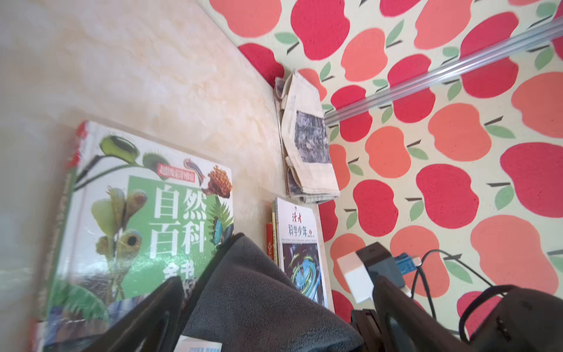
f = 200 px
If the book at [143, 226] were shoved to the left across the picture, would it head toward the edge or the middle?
The edge.
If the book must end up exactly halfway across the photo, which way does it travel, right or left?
Right.
